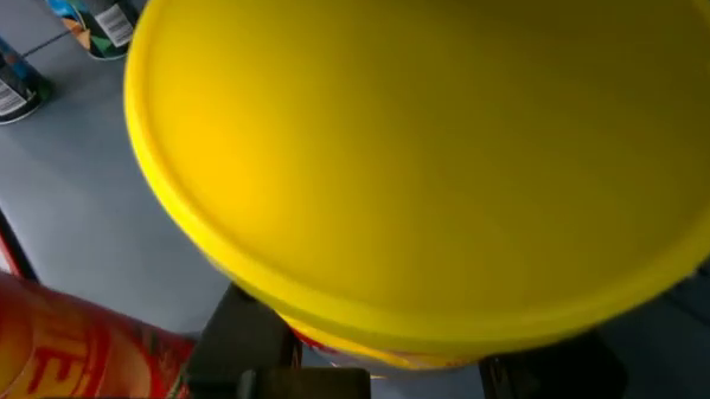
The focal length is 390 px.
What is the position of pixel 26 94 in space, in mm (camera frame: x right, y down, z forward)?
(-296, -95, 344)

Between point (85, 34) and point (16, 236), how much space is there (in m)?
0.190

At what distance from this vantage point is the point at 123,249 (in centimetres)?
27.9

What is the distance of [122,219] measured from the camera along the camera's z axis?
29.3 cm

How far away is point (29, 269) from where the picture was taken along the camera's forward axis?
276 millimetres

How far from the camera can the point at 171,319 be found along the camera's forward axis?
0.820 ft

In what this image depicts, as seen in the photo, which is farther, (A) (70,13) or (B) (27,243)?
(A) (70,13)

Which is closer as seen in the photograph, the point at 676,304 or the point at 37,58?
the point at 676,304

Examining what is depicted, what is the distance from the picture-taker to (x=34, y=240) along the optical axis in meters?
0.286

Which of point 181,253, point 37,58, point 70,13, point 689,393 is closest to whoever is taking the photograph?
point 689,393

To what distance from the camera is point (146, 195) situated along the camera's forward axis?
302mm

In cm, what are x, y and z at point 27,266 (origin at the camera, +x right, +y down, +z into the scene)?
(-23.8, 4.9, 27.8)

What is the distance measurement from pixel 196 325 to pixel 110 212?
0.402 ft

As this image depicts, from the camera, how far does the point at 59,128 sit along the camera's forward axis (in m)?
0.348

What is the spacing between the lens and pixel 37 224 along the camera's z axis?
0.294 metres

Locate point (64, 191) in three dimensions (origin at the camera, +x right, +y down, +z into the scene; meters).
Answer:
(-0.236, -0.007, 0.310)

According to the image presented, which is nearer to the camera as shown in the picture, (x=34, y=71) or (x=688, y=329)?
(x=688, y=329)

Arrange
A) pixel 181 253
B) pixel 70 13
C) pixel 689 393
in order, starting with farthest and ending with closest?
pixel 70 13, pixel 181 253, pixel 689 393

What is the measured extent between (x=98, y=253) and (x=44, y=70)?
0.243 metres

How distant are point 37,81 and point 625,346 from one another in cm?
50.8

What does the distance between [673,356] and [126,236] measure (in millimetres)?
363

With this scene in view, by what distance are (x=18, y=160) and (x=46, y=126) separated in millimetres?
40

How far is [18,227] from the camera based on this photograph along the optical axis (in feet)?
0.961
